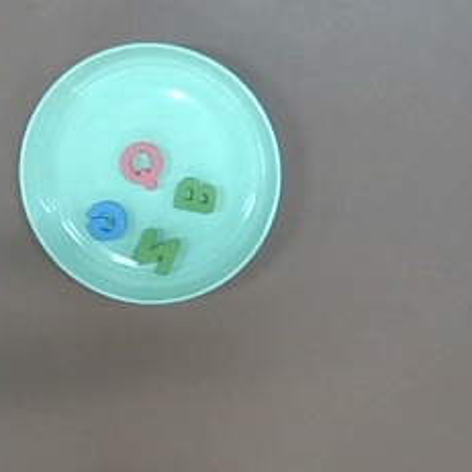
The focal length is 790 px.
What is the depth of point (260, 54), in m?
0.603
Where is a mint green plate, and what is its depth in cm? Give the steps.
Position in the image: (150, 152)
Endpoints: (151, 43), (151, 303)
Size in pixels = 303 - 43 = 260 px
Actual size: about 19.8 cm
Depth = focal length * actual size / size in pixels = 790 * 19.8 / 260 = 60.2 cm
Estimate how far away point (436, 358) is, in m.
0.643
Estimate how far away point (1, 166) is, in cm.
62.7
